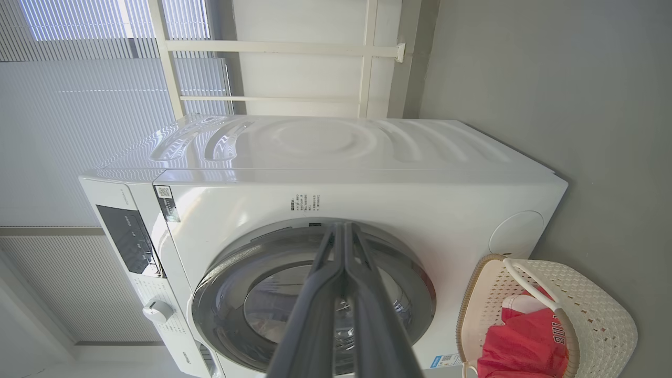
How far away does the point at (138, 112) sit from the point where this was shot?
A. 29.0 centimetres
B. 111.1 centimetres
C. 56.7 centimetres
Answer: B
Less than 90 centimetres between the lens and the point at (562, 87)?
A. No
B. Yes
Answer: B
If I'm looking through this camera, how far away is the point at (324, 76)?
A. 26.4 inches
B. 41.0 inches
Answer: B
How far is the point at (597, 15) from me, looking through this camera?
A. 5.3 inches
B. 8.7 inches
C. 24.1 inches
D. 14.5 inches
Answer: D
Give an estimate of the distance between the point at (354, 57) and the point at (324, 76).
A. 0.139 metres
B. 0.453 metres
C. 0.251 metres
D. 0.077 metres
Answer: A
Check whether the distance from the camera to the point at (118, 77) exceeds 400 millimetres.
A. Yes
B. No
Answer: A
